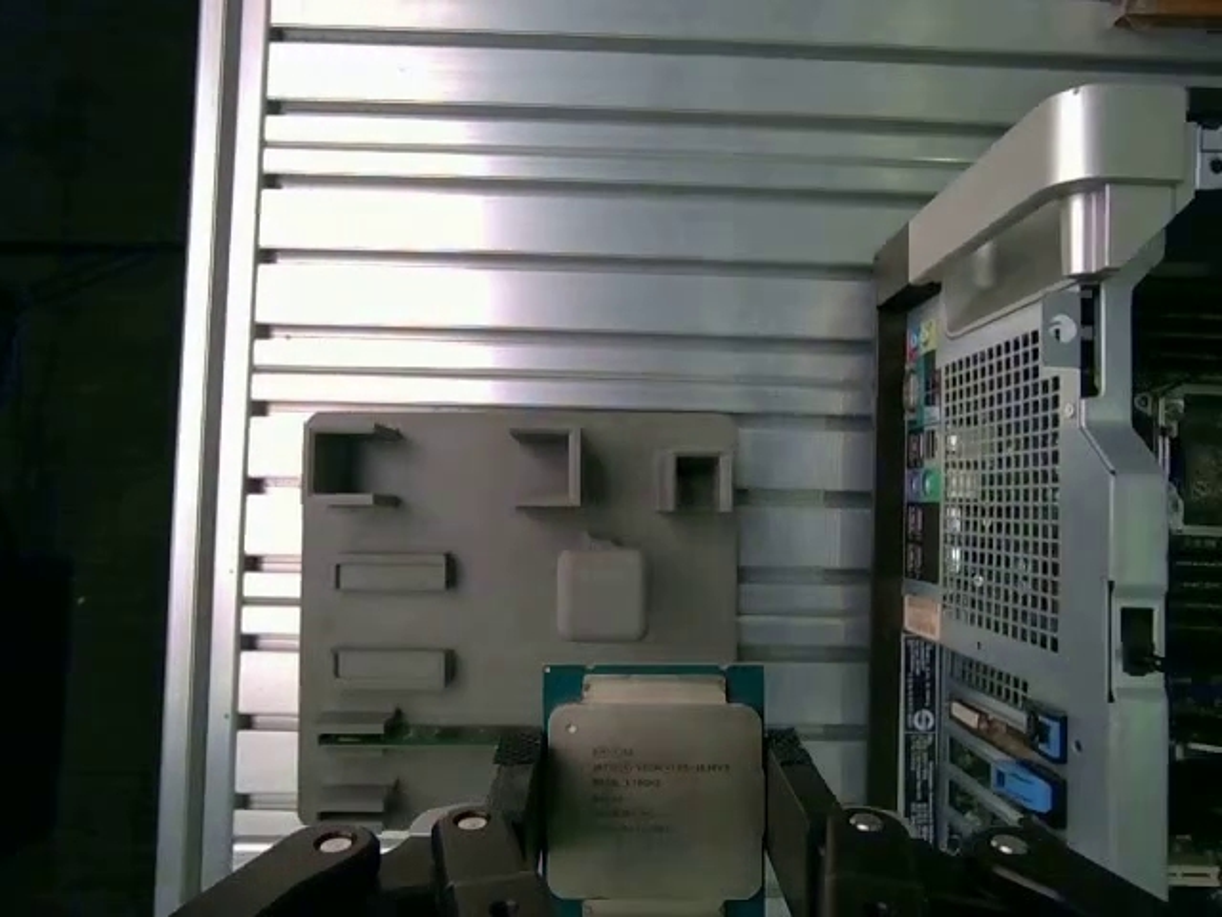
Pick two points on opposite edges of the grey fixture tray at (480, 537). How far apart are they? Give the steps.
Actual size ≈ 21.7 cm
Edge pixels: (302, 618), (736, 618)
Size in pixels = 736 - 302 = 434 px
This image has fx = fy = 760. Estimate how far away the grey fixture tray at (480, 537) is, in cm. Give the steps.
Depth = focal length * actual size / size in pixels = 760 * 21.7 / 434 = 38.0 cm
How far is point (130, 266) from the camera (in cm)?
123.2
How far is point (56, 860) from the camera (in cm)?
118.9
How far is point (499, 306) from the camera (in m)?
0.393
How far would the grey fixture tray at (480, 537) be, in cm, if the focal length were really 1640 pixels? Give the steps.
Depth = focal length * actual size / size in pixels = 1640 * 21.7 / 434 = 82.0 cm
